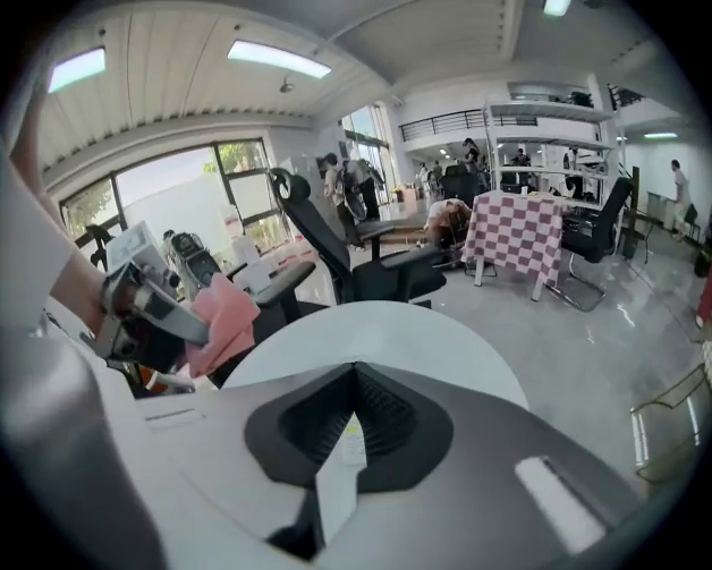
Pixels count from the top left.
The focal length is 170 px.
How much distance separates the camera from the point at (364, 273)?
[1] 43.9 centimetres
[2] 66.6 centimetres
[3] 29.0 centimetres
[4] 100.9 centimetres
[4]

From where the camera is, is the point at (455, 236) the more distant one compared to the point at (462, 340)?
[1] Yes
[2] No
[1]

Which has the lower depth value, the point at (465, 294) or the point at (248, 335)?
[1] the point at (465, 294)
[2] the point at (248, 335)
[2]

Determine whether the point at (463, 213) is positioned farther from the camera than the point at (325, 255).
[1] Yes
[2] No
[1]

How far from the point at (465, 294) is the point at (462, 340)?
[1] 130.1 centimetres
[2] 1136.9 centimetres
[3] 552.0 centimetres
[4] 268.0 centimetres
[1]

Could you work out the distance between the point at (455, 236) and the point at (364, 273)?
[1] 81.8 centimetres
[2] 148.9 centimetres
[2]

